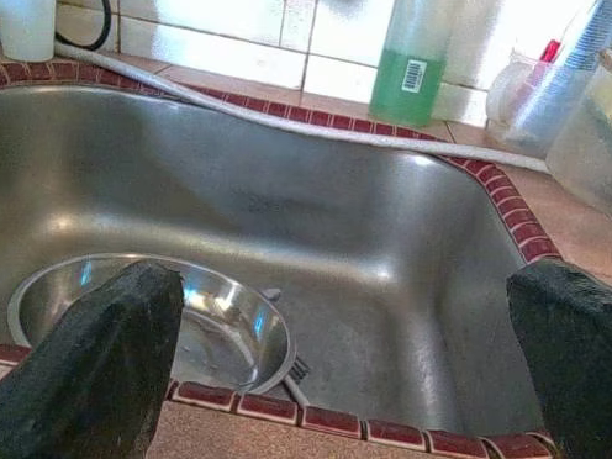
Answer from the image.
Out of the spot at pixel 238,174 and the spot at pixel 343,457, which one is the farther away? Use a full sentence.
Answer:
Of the spot at pixel 238,174 and the spot at pixel 343,457, the camera is farther from the spot at pixel 238,174.
Out of the spot at pixel 130,227 and the spot at pixel 563,204, which one is the farther away? Use a full sentence.
Answer:
Of the spot at pixel 130,227 and the spot at pixel 563,204, the camera is farther from the spot at pixel 130,227.
Out of the spot at pixel 536,317 and the spot at pixel 363,136, which one is the farther away? Use a full sentence.
Answer:
Of the spot at pixel 536,317 and the spot at pixel 363,136, the camera is farther from the spot at pixel 363,136.
Give the depth of the spot at pixel 347,179 relative to the camera. Use a full sentence.
Answer:
The z-distance from the camera to the spot at pixel 347,179 is 45.3 centimeters.
Tell me how far it is between the spot at pixel 563,204 and the spot at pixel 536,317. Use a full sentence.
Answer:
The segment joining the spot at pixel 563,204 and the spot at pixel 536,317 has a length of 31.5 centimeters.
